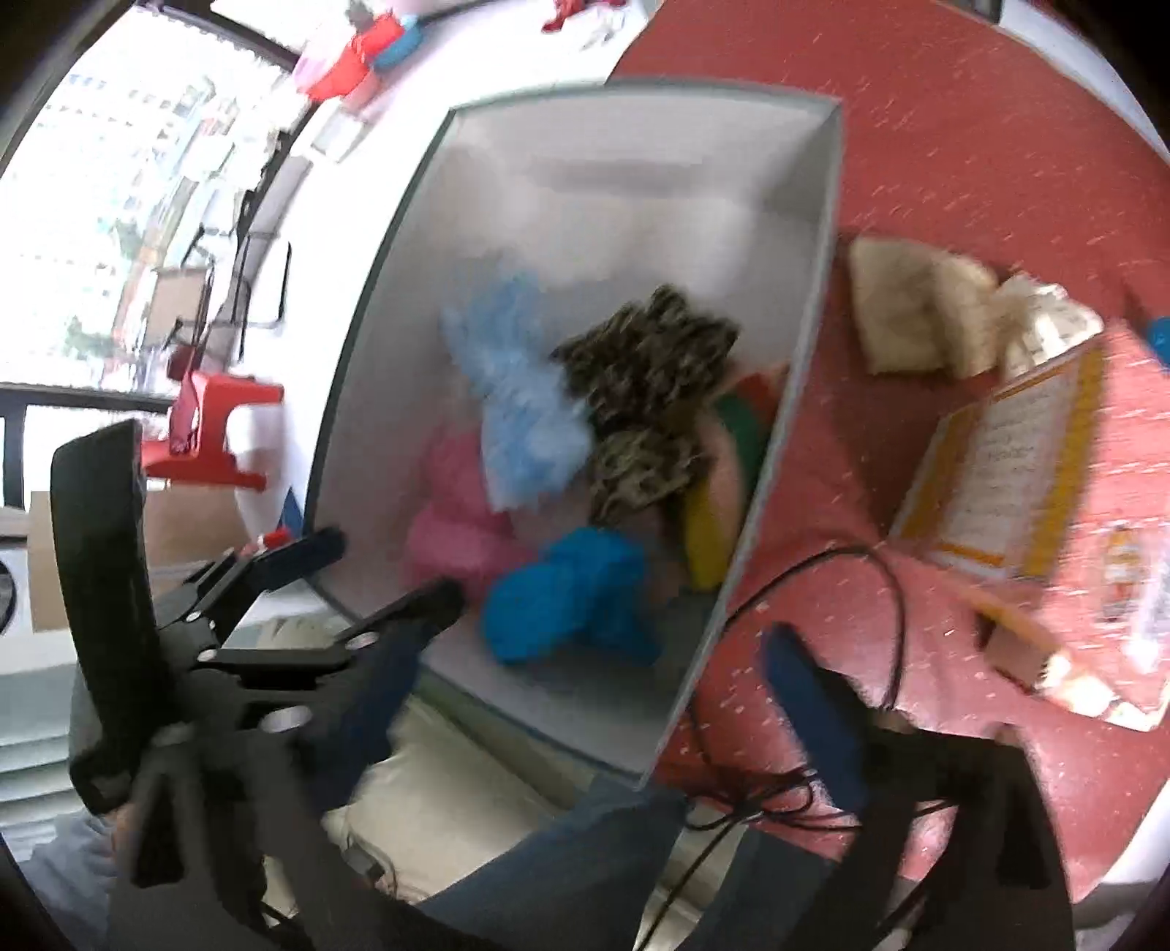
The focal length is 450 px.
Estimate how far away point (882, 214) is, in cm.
17.2
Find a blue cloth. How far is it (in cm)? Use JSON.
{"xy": [570, 599], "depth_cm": 17.4}
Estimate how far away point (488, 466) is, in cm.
20.8
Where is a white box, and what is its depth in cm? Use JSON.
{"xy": [634, 232], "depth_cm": 22.1}
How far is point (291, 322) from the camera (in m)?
1.266
